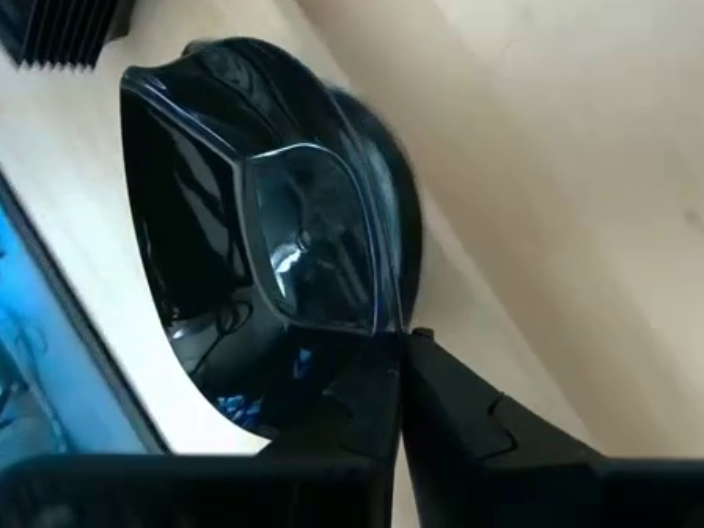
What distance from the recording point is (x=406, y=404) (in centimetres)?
8.8

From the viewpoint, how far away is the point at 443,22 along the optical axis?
0.555ft

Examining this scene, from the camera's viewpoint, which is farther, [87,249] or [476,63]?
[87,249]

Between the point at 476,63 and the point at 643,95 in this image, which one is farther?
the point at 476,63

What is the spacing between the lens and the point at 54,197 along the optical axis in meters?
0.330

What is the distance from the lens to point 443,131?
0.590 ft

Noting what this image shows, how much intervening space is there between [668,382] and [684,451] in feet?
0.082

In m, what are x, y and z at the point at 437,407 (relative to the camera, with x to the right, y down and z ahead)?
(0.012, 0.021, 0.073)

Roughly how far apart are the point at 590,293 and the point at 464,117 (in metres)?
0.073

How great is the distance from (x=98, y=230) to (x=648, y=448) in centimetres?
30.6

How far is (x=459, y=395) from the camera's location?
7.4 cm

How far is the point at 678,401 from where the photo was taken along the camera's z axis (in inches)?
6.49

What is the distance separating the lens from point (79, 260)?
0.335m

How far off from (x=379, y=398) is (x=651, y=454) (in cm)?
15.0

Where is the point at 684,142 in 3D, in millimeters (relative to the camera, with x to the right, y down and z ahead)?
(95, -35, 144)

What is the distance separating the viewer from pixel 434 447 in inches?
2.95

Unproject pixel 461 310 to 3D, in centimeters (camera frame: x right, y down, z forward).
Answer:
(4.2, 1.8, 19.7)

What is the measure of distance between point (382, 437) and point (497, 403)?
20 millimetres

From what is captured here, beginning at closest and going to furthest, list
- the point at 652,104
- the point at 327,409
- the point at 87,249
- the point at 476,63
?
the point at 327,409, the point at 652,104, the point at 476,63, the point at 87,249

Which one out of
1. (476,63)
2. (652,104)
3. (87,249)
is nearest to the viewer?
(652,104)

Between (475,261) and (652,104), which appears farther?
(475,261)

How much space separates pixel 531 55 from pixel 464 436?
134 millimetres

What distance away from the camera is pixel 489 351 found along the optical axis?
0.642 ft
